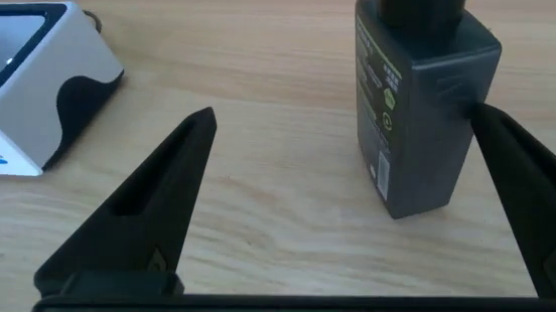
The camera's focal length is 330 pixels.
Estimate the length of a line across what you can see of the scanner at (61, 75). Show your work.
True size ~ 10.8 cm
Opposite edges: (61, 2), (61, 154)
Apparent size = 154 - 2 = 152 px
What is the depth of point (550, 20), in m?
0.29
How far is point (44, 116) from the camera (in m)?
0.21
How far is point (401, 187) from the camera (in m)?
0.15
